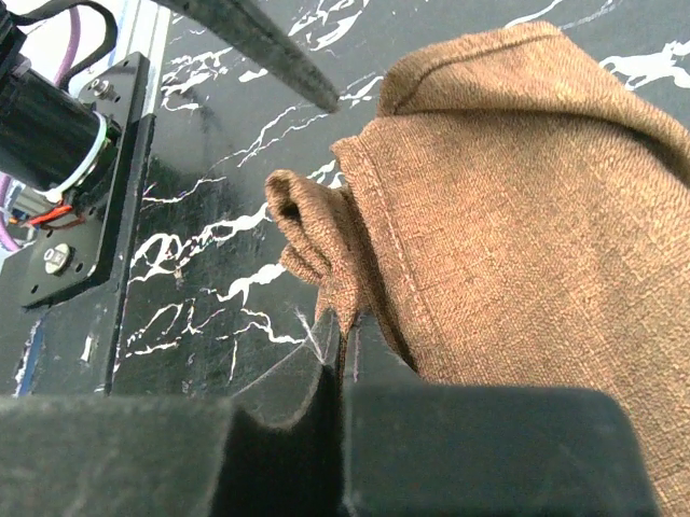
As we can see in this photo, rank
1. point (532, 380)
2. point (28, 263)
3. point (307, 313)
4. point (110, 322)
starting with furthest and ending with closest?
point (28, 263)
point (110, 322)
point (307, 313)
point (532, 380)

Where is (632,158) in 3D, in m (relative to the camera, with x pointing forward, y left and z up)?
(0.117, -0.075, 0.026)

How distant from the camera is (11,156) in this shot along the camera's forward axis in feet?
0.904

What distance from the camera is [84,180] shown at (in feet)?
0.974

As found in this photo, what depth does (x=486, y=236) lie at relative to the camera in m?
0.136

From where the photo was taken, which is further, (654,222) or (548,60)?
(548,60)

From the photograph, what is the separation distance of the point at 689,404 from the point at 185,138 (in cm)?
27.2

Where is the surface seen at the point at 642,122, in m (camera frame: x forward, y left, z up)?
(0.116, -0.077, 0.035)

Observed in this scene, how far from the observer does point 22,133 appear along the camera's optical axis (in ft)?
0.888

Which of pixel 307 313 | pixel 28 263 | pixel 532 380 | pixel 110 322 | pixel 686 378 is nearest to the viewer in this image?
pixel 686 378

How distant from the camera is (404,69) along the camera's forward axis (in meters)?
0.147

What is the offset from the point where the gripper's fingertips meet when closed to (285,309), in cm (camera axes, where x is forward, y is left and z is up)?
(3.8, 2.4, -0.1)

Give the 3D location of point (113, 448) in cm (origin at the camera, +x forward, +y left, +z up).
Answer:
(3.2, 1.5, -1.3)

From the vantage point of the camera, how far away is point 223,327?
0.657 feet

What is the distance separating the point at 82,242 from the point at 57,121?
0.072 meters

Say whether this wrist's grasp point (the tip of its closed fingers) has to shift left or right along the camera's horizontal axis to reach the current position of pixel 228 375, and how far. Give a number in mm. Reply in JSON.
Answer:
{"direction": "left", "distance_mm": 47}

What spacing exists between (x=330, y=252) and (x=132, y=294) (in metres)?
0.156

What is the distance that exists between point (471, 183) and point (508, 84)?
0.030 metres

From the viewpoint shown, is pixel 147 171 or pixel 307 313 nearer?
pixel 307 313

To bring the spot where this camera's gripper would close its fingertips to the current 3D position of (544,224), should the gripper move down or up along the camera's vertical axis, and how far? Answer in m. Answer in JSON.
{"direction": "up", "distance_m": 0.029}

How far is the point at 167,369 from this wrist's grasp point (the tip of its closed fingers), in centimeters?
10.2

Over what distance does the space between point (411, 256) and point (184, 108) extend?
22.0cm

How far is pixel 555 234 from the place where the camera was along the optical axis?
12.5 cm

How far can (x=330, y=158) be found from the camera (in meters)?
0.211

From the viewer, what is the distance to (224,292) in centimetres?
21.0

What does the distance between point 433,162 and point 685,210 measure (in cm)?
6.9

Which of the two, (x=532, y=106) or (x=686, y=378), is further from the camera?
(x=532, y=106)
